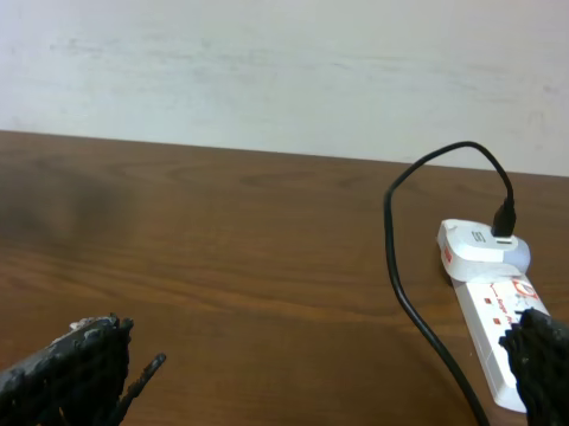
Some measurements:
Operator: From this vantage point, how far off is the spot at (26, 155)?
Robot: I'd estimate 0.593 metres.
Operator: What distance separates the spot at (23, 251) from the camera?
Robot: 0.399 metres, roughly.
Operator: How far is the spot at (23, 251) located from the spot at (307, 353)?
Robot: 0.304 metres or so.
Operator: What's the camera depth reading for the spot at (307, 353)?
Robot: 0.292 metres from the camera.
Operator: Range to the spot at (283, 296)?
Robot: That's 0.345 metres.
